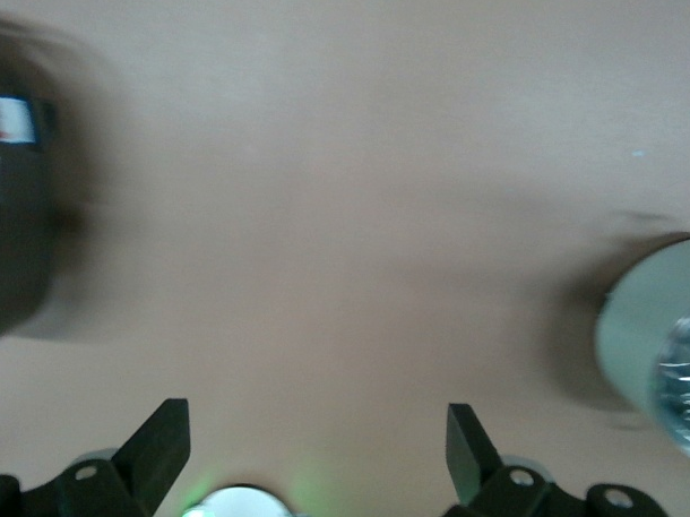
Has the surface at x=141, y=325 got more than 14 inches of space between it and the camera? yes
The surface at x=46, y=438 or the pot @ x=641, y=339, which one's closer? pot @ x=641, y=339
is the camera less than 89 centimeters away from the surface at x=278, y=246 yes
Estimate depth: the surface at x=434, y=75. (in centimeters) 51.4
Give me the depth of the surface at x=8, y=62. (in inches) 19.3
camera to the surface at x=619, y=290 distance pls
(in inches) 21.8
